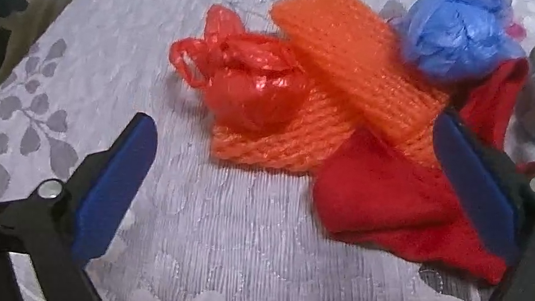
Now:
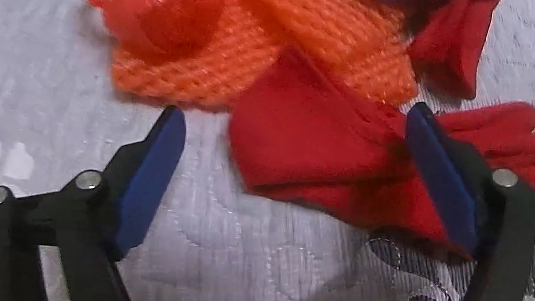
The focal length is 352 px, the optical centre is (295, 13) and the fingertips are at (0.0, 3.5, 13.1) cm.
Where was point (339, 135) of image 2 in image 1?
[399, 191]
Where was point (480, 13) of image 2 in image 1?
[510, 93]
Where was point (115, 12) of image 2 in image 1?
[216, 96]
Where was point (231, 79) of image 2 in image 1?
[315, 151]
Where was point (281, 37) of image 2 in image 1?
[352, 116]
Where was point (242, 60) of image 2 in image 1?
[322, 135]
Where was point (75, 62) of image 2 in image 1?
[168, 130]
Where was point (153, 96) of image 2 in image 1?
[248, 163]
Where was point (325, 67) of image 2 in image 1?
[390, 141]
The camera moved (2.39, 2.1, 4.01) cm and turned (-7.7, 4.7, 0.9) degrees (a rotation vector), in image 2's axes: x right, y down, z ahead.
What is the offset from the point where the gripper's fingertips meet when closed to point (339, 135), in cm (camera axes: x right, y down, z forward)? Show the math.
Same point in image 1: (399, 191)
Lens distortion: too large to triangulate
Depth: about 12.6 cm
Right of the camera: about 1.7 cm
Down from the camera: about 4.6 cm
Offset = (right, down, depth) - fingertips = (1.7, 4.6, 12.6) - (0.0, 3.5, 13.1) = (1.7, 1.1, -0.5) cm
Is that point where the fingertips would close? yes
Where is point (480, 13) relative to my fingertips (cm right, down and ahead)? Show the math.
Same point in image 1: (510, 93)
Lens distortion: too large to triangulate
Depth: about 15.4 cm
Right of the camera: about 9.0 cm
Down from the camera: about 0.0 cm
Offset = (right, down, depth) - fingertips = (9.0, 0.0, 15.4) - (0.0, 3.5, 13.1) = (9.0, -3.5, 2.3) cm
Is that point where the fingertips would close? no
